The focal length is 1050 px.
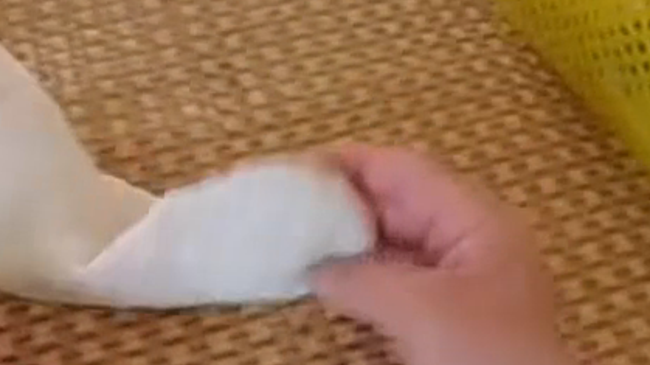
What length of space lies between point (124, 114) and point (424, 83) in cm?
16.5

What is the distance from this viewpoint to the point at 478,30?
2.011 feet

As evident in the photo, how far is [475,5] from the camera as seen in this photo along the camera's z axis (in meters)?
0.626

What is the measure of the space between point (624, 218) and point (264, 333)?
19.3 centimetres

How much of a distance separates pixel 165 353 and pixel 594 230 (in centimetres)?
22.0

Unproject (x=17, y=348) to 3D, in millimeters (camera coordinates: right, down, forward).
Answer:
(-140, 75, 479)

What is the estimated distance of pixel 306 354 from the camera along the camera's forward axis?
0.485 m

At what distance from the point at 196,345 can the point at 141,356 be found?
2.5cm

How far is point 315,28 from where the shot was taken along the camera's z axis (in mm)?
600

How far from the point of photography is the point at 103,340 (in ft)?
1.583

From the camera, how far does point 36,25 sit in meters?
0.585

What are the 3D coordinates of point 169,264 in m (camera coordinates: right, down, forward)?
(-0.067, 0.035, 0.453)

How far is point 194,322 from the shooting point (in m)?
0.491

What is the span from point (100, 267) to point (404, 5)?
0.864ft

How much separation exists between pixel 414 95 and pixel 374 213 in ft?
0.445

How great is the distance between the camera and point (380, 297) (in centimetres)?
43.8

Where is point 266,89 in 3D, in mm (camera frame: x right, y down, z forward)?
(-32, -51, 569)

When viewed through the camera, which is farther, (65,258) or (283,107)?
(283,107)

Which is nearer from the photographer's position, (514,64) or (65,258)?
(65,258)

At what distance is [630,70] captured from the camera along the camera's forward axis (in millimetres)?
533
